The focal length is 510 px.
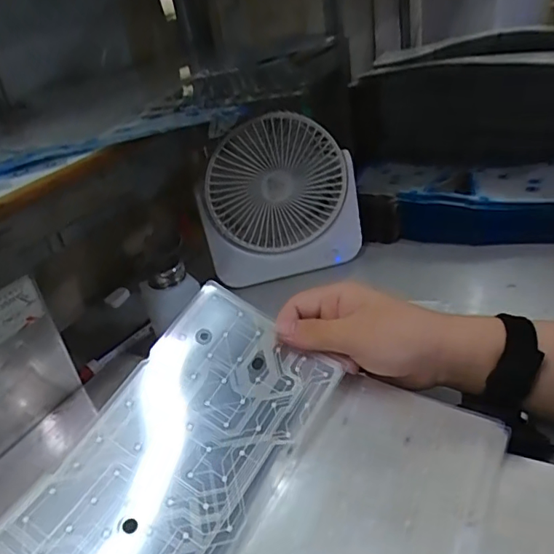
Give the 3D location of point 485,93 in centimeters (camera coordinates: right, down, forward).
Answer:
(30.0, -26.4, 72.9)

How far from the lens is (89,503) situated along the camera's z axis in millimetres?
299

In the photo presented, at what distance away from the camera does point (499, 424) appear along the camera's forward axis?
341 mm

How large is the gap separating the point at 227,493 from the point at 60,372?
0.736 feet

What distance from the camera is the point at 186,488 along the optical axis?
12.18 inches

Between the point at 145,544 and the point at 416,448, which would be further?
the point at 416,448

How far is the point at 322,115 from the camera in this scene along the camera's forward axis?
2.500ft

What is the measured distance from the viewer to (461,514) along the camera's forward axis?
293mm

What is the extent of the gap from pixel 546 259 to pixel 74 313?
0.635 m

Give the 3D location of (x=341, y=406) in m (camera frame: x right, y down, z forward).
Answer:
(0.046, 0.092, 0.358)

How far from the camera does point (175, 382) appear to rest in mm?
349

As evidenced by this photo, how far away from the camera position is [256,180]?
1.910 feet

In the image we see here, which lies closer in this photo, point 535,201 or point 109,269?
point 535,201

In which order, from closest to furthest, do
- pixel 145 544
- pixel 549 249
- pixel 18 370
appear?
1. pixel 145 544
2. pixel 18 370
3. pixel 549 249

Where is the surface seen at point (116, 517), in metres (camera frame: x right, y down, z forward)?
(-0.093, 0.140, 0.295)

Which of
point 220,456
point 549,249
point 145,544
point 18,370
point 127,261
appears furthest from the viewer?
point 127,261

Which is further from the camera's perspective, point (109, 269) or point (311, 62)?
point (109, 269)

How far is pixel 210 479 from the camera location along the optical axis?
0.313m

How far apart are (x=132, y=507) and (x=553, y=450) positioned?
29.5 cm

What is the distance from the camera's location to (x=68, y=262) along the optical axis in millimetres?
695

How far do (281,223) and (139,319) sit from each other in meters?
0.208

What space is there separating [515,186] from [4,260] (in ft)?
2.101

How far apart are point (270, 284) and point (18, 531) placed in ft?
1.389
